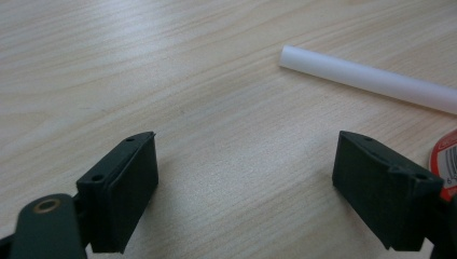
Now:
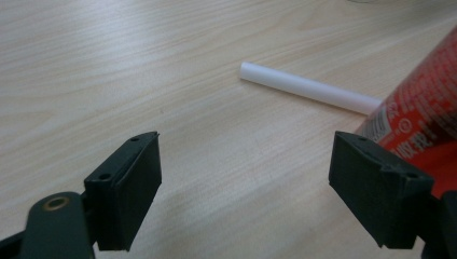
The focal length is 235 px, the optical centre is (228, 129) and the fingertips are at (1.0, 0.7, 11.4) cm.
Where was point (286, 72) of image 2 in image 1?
[339, 58]
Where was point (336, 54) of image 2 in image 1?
[400, 34]
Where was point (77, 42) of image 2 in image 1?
[78, 25]
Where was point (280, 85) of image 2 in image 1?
[332, 75]
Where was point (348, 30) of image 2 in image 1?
[413, 3]
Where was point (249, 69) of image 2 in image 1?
[292, 54]
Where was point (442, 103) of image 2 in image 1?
out of view
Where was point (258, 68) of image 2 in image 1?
[303, 53]
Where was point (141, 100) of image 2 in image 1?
[157, 97]
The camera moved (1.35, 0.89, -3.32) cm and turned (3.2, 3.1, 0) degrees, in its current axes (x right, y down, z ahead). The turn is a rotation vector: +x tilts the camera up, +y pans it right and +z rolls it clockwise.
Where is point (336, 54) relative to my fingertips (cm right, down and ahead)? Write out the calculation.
In image 1: (400, 34)
Lens distortion: small
Without the rotation = (400, 34) rotated by (-3.2, -3.1, 0) degrees = (378, 52)
Parallax in x = 378 - 336 = 42 px
Pixels from centre = 378 - 228 = 150 px
Depth = (focal length * move right - pixels from centre * move ahead) / parallax = (235 * 1.35 - 150 * (-3.32)) / 42 = (317.25 - (-498)) / 42 = 815.25 / 42 = 19.4 cm
Right of the camera = (x - centre x) * depth / focal length = (336 - 228) * 19.4 / 235 = 8.9 cm
Down from the camera = (y - centre y) * depth / focal length = (54 - 129) * 19.4 / 235 = -6.2 cm
From the fingertips = (right, down, depth) - fingertips = (8.9, -6.2, 19.4) - (1.0, 0.7, 11.4) = (7.9, -6.9, 8.0) cm
Between the fingers? no
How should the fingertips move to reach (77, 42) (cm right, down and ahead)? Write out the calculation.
In image 1: (78, 25)
Lens distortion: small, but the parallax is too slight for a reliable depth
Estimated depth ≈ 18.2 cm
Right of the camera ≈ -11.9 cm
Down from the camera ≈ -6.8 cm
From the fingertips = (right, down, depth) - fingertips = (-11.9, -6.8, 18.2) - (1.0, 0.7, 11.4) = (-12.9, -7.5, 6.8) cm
Between the fingers? no
